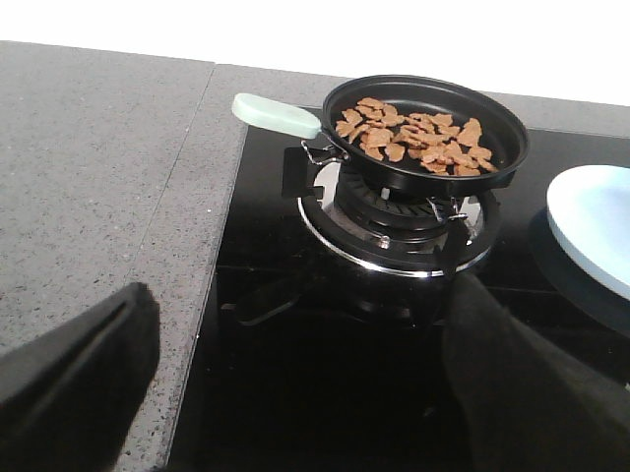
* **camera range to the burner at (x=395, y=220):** 38 centimetres
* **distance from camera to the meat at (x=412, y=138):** 38 centimetres
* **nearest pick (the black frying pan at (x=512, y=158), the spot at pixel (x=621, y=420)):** the spot at pixel (x=621, y=420)
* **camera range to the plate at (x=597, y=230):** 42 centimetres
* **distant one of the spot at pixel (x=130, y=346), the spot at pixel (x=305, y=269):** the spot at pixel (x=305, y=269)
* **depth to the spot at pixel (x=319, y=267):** 37 centimetres
